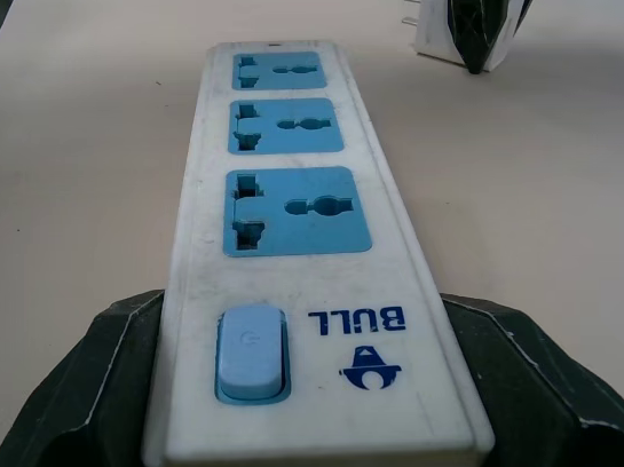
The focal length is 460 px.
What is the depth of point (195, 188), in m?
0.110
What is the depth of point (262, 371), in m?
0.070
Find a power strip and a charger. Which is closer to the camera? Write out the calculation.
Power strip: pixel (291, 204), depth ~ 10.6 cm
Charger: pixel (432, 21), depth ~ 22.1 cm
Compare the depths: 10.6 < 22.1
Closer: power strip
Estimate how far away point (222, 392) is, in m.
0.070
